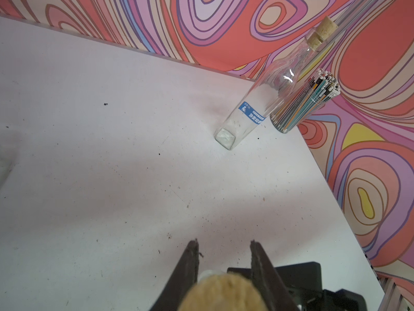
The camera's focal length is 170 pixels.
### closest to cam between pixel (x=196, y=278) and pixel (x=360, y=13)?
pixel (x=196, y=278)

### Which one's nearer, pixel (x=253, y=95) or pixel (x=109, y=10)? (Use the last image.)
pixel (x=253, y=95)

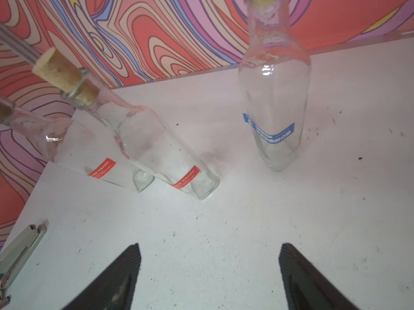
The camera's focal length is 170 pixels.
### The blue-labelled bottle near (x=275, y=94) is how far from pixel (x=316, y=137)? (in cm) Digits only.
19.6

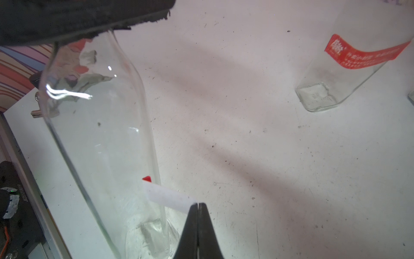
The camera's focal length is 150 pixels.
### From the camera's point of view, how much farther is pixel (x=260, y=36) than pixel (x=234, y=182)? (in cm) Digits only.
12.5

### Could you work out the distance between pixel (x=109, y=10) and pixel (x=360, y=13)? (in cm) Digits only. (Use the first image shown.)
70.9

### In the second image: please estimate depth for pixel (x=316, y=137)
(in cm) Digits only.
30.5

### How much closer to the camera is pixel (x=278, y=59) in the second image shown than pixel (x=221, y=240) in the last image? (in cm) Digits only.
4.4

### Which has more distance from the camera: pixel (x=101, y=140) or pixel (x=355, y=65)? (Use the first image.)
pixel (x=355, y=65)

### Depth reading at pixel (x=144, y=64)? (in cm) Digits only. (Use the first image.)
41.5

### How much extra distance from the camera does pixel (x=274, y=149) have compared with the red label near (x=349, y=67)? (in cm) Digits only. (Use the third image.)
6.3

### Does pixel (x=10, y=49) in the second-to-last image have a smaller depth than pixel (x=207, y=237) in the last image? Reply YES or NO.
NO

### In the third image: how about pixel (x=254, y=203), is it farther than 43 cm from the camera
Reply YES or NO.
NO

